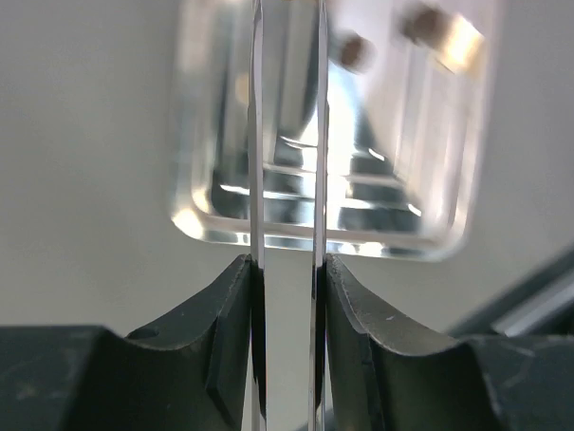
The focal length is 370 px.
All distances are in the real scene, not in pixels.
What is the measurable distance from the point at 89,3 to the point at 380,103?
24.4cm

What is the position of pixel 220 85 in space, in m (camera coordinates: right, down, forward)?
(-0.054, -0.104, 0.298)

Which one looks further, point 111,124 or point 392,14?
point 392,14

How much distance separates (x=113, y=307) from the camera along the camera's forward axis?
301 mm

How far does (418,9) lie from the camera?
32.0 centimetres

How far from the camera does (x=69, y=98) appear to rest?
0.28 meters

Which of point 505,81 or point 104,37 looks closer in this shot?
point 104,37

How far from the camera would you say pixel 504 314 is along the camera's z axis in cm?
37.0

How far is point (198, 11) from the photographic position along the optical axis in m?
0.28

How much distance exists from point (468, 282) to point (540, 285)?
8.4 cm

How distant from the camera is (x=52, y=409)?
3.0 centimetres

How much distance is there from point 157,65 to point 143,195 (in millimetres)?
103

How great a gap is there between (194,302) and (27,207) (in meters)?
0.26

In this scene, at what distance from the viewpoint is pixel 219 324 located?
0.268 ft

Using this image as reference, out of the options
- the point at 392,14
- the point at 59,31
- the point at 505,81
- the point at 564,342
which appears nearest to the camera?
the point at 564,342

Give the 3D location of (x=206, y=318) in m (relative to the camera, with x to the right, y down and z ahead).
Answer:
(-0.018, 0.023, 0.084)

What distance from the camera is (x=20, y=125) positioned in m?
0.28

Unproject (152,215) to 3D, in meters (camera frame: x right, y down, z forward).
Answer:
(-0.109, 0.000, 0.300)

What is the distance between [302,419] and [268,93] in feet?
0.96

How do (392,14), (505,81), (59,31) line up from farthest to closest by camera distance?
(505,81) > (392,14) > (59,31)

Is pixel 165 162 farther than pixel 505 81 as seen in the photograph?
No

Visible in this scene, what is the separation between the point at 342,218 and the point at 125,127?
0.19 meters

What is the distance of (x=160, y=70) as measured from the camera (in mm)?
290
